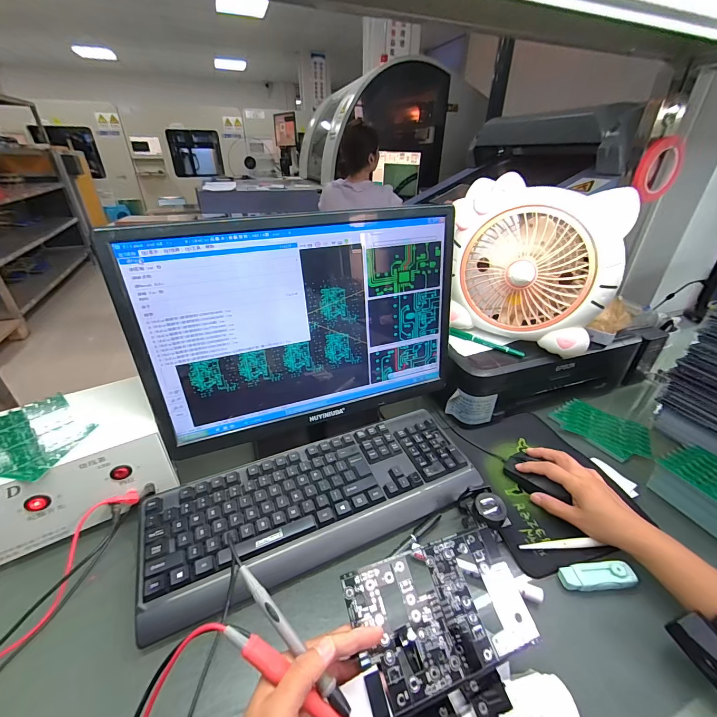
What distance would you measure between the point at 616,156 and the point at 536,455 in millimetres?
1609

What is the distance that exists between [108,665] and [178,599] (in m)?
0.07

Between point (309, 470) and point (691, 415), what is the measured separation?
59.9 centimetres

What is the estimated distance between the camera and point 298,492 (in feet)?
1.45

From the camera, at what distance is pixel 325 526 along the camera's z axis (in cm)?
41.5

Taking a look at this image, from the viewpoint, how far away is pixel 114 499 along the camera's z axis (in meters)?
0.42

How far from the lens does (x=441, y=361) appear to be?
1.879ft

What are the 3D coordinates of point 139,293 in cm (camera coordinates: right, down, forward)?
(-24.3, -7.2, 37.4)

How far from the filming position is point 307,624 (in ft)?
1.14

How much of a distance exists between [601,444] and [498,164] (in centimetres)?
206.8

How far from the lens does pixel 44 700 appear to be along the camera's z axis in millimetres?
291

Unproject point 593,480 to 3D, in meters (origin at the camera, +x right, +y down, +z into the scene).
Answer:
(0.303, 0.157, 0.433)

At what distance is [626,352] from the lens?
62.5 cm

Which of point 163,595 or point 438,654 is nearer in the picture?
point 438,654

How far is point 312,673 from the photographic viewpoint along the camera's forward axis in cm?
23.8

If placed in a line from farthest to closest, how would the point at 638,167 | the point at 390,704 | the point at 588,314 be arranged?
the point at 638,167, the point at 588,314, the point at 390,704

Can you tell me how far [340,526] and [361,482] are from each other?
6.4 cm

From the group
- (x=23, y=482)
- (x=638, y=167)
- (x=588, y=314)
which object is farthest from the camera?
(x=638, y=167)

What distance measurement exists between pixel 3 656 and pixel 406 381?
0.54m

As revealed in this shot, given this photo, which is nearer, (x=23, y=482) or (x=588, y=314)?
(x=23, y=482)

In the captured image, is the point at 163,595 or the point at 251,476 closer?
the point at 163,595

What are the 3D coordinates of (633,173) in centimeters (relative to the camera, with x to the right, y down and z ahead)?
(55.5, -37.4, 67.9)

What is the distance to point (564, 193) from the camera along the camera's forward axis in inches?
19.63
